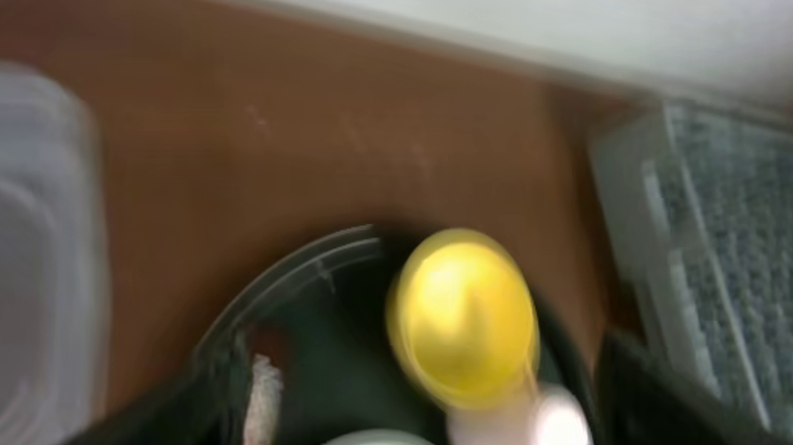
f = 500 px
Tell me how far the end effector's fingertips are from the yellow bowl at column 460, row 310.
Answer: Around 13.3 in to the yellow bowl at column 460, row 310.
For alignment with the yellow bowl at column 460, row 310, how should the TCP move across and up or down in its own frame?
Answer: It's 1.1 in right and 8.3 in down.
